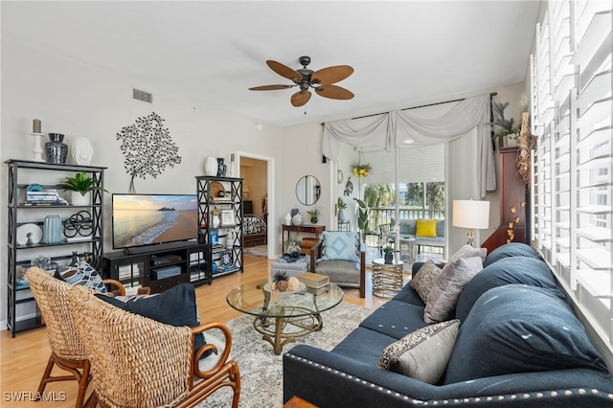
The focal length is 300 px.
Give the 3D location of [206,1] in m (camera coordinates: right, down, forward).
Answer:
(-0.82, -1.67, 2.43)

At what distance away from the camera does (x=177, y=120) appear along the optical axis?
179 inches

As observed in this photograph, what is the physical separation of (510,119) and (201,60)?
3.93 m

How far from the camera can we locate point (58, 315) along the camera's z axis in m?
1.64

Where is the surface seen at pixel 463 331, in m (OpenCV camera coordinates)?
(0.64, 0.53, 1.21)

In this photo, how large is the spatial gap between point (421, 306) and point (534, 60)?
2.41 m

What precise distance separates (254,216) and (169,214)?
4.35 metres

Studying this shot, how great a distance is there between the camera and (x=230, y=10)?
2.54 m

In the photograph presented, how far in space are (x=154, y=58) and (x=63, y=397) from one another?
333cm

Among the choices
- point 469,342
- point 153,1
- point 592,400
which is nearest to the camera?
point 592,400

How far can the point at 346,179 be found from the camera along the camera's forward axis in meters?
5.98

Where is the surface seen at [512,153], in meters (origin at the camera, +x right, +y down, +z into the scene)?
(2.23, -0.54, 3.19)

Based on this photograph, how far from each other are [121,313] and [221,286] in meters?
3.35

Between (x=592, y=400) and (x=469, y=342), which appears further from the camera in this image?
(x=469, y=342)

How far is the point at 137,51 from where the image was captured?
326cm

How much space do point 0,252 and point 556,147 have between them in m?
4.68

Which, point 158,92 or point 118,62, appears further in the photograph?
point 158,92

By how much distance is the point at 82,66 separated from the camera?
3.54 metres

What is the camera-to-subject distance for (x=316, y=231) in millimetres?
5836

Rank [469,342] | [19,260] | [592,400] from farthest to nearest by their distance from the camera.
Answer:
[19,260]
[469,342]
[592,400]

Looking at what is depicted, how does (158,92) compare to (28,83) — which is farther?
(158,92)

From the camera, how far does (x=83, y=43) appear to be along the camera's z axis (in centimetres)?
311

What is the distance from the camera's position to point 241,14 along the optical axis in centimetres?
260
